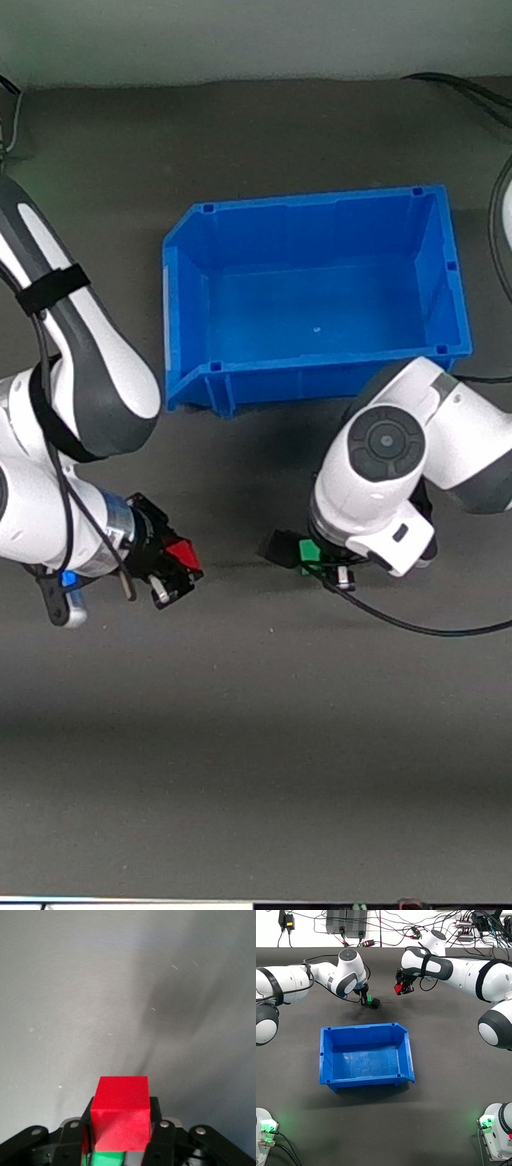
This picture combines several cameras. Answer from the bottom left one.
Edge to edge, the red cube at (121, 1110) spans 0.035m.
